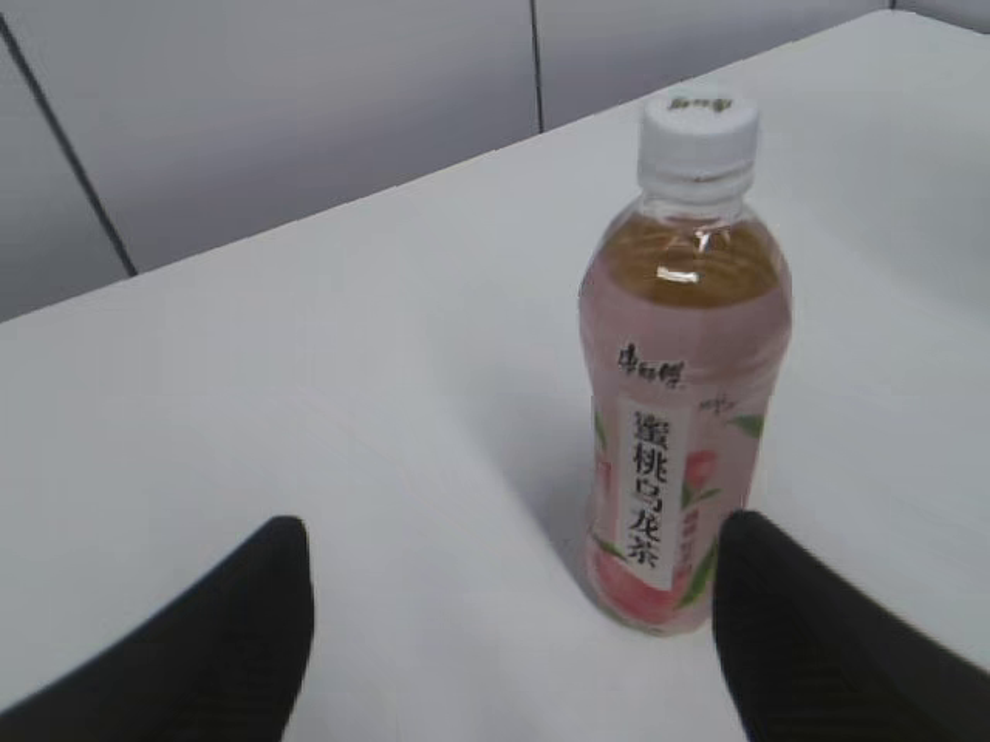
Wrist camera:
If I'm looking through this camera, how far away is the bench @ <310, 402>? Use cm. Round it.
43

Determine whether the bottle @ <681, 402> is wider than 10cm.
no

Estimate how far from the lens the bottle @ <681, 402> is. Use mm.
220

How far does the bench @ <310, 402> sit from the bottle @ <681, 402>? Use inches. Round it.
10

